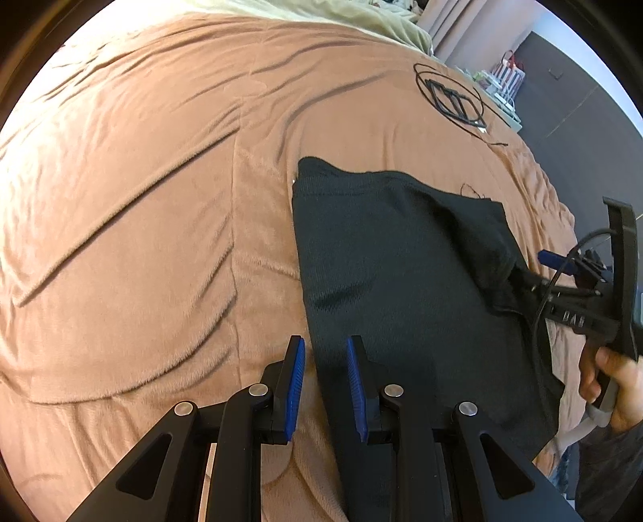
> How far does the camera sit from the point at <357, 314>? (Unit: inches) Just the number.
5.6
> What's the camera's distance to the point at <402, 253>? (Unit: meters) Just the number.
0.166
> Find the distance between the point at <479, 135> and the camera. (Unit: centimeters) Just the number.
35.0
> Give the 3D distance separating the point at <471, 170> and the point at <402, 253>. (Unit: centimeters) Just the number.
22.4
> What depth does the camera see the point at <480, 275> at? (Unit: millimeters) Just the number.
181
